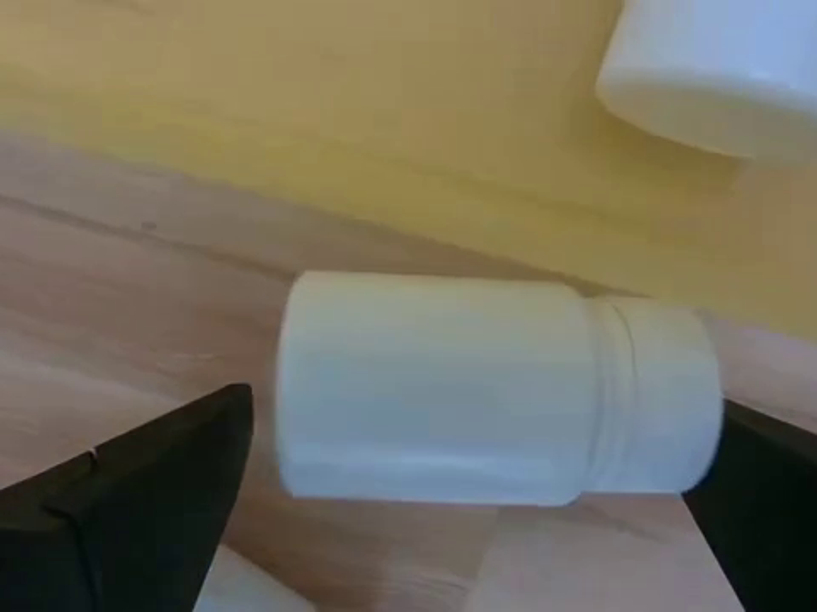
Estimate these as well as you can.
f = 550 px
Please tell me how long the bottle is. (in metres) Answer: Looks like 0.070 m.
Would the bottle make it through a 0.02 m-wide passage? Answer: no
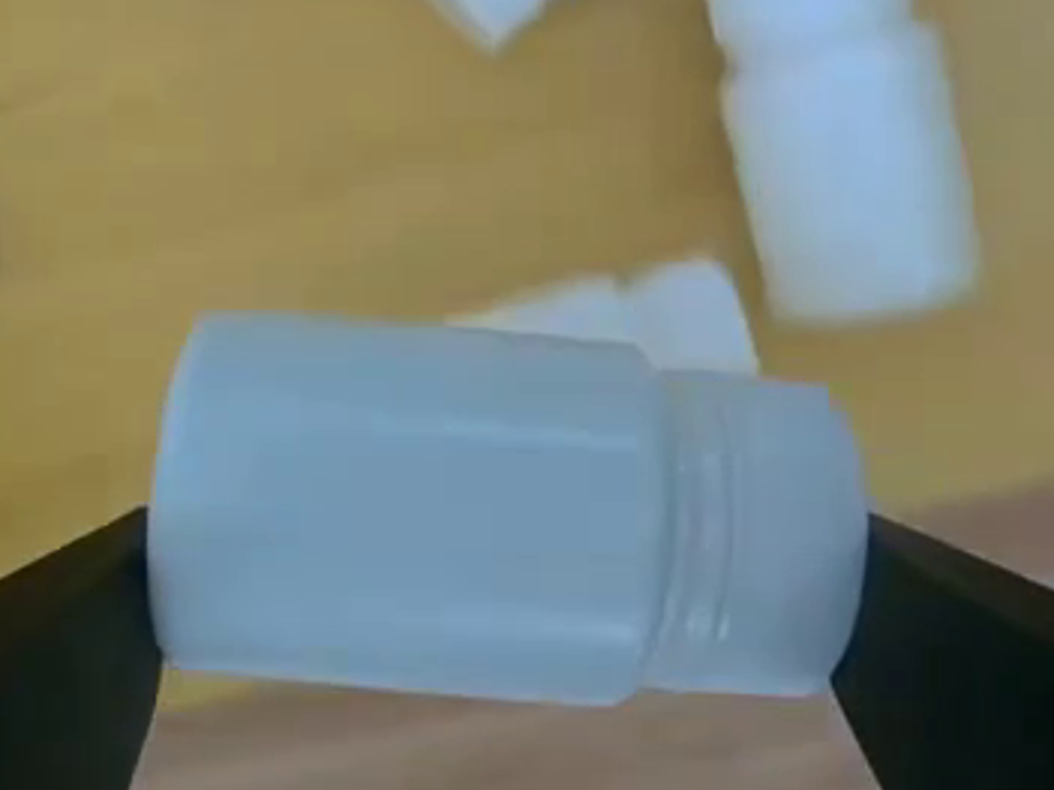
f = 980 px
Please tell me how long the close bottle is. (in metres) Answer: Looks like 0.068 m.
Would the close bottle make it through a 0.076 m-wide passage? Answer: yes
